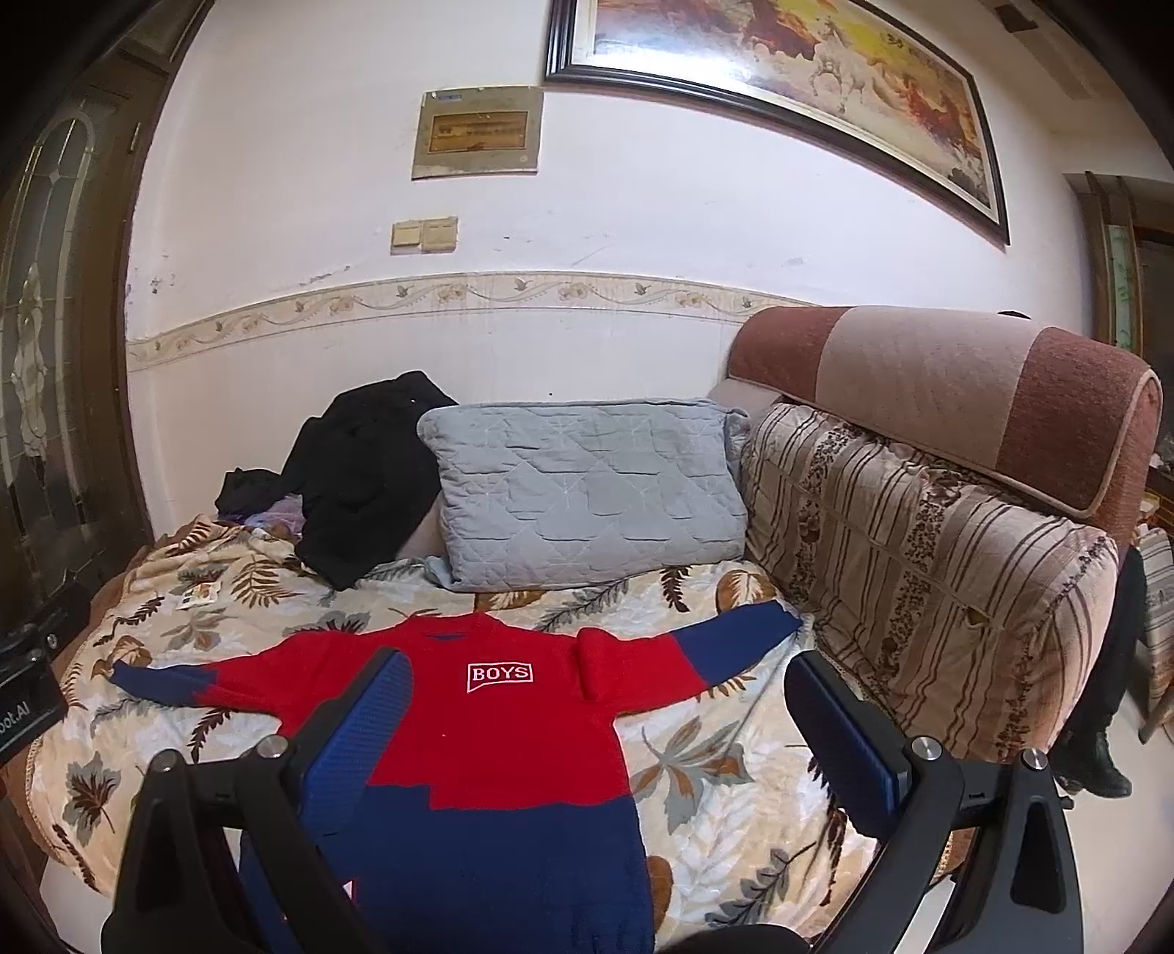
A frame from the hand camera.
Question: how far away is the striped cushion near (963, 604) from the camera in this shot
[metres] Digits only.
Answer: 0.370

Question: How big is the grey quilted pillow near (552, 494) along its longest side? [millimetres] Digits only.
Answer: 557

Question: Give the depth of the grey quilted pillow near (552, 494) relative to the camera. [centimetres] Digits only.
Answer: 77.9

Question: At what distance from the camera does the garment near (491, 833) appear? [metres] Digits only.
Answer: 0.336

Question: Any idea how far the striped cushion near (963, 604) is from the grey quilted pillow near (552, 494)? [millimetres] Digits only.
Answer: 647

